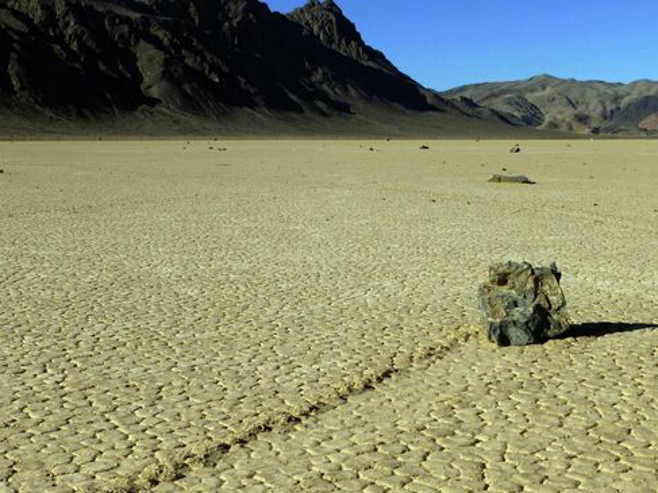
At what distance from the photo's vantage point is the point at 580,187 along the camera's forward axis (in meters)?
22.3

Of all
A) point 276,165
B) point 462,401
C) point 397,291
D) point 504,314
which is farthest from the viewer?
point 276,165

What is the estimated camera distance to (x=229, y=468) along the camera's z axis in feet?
14.7

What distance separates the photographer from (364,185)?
22.4m

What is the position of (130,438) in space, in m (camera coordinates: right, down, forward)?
(-0.96, 0.92, 4.88)

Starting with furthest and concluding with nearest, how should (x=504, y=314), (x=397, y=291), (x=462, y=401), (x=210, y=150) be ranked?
(x=210, y=150)
(x=397, y=291)
(x=504, y=314)
(x=462, y=401)

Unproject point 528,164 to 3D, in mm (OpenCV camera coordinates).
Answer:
(6745, -2780, 34310)

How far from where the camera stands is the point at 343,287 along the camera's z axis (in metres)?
9.06

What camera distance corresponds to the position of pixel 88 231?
43.4 feet

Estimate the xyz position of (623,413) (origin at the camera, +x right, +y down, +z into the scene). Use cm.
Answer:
(151, 86, 523)

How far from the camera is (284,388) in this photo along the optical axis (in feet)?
18.9

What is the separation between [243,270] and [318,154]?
33.0 m

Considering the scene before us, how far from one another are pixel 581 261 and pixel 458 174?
16.4 metres

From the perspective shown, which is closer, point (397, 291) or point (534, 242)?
point (397, 291)

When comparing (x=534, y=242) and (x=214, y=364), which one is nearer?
(x=214, y=364)

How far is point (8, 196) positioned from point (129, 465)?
15.3 m

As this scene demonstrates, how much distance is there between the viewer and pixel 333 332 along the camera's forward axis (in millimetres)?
7180

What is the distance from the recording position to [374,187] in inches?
862

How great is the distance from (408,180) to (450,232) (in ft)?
37.6

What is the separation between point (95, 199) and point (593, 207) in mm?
8822

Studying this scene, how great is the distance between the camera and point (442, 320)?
7.58m

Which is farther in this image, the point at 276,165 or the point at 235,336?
the point at 276,165

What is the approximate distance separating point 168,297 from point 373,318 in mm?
1883
